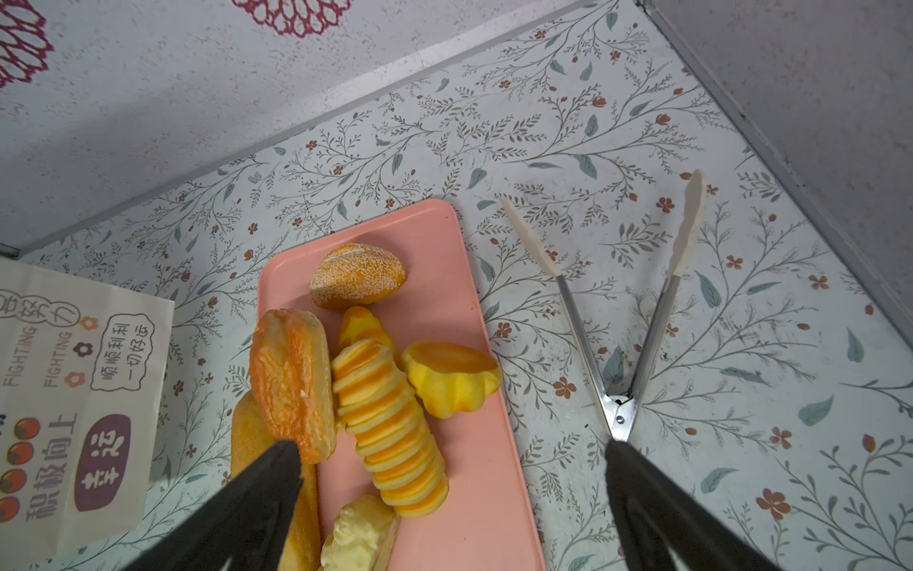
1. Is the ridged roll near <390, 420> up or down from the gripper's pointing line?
Down
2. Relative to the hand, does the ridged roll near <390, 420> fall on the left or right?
Left
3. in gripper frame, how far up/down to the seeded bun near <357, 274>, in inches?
Down 2.3 inches
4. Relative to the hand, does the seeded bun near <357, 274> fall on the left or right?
Left
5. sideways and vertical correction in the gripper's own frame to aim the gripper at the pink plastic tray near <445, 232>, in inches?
Left 0.2 inches / down 1.5 inches
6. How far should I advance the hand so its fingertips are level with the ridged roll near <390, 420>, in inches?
4.6 inches
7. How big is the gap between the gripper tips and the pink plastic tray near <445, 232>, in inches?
12.0 inches
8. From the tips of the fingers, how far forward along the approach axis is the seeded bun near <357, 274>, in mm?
238 millimeters
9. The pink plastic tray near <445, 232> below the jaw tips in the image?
No
